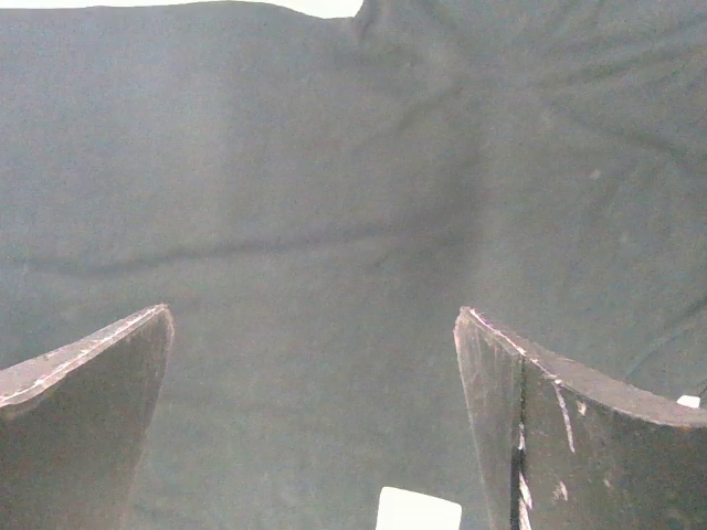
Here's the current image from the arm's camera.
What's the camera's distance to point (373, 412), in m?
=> ~0.305 m
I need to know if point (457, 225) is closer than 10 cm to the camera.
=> nope
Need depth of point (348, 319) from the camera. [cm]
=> ~30.4 cm
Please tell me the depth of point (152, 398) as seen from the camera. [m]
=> ~0.133 m
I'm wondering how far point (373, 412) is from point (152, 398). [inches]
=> ~7.6 in
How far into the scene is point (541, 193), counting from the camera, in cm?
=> ~27.7 cm
